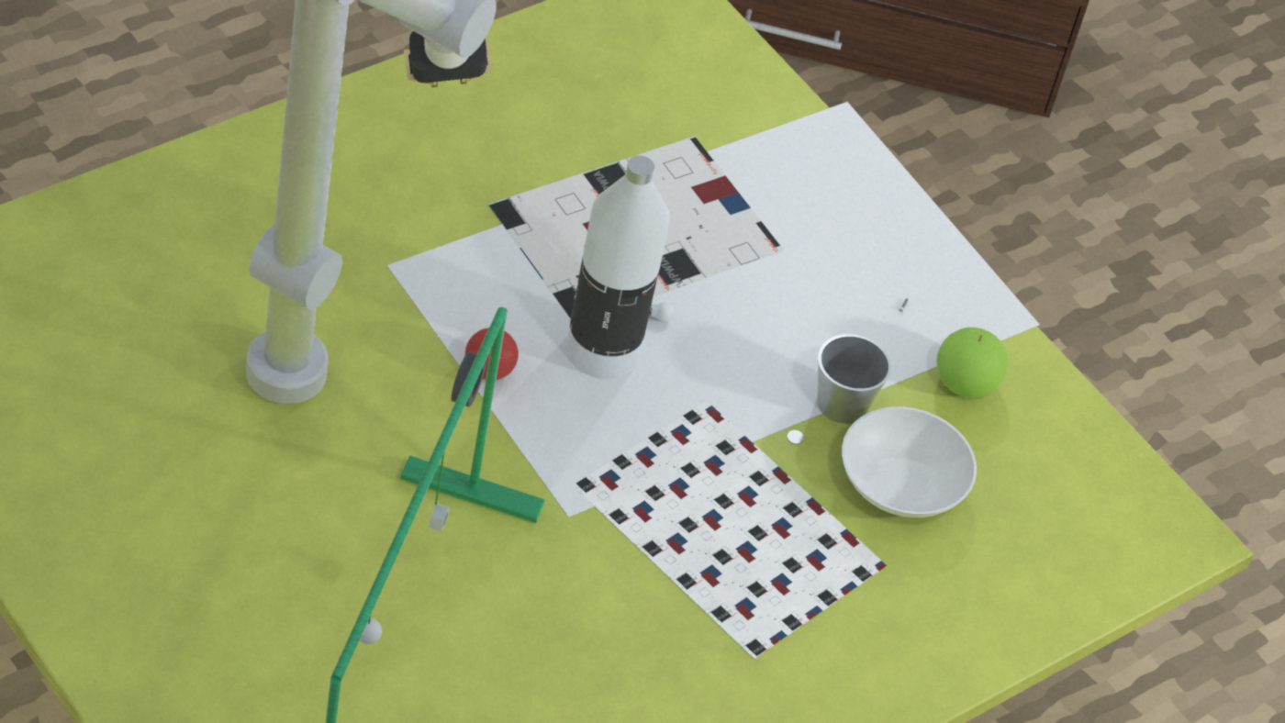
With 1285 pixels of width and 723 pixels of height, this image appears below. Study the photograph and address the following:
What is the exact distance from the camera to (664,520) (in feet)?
11.392

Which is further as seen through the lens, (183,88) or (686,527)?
(183,88)

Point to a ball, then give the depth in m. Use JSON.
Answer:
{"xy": [371, 632], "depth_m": 2.994}

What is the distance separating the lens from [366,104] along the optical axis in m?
3.832

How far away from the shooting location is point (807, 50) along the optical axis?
4.943m

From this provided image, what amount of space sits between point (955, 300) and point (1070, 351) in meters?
0.919

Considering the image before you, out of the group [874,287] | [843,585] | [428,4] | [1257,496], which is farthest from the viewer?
[1257,496]

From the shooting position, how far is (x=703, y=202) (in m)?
3.804

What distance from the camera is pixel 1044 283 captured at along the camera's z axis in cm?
472.1

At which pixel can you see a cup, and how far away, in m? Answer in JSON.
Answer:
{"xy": [850, 376], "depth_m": 3.630}

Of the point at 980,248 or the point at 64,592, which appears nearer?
the point at 64,592

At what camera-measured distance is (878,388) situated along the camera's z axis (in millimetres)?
3556

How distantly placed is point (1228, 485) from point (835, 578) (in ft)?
4.048

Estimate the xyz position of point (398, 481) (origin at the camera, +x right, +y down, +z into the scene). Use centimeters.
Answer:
(-27.1, 13.3, 345.6)

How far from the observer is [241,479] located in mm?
3426

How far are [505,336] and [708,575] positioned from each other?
1.210ft

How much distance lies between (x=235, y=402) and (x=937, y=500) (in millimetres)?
804

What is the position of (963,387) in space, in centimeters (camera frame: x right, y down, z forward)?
(37.4, 3.1, 361.9)

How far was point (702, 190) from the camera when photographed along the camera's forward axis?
3.818 meters
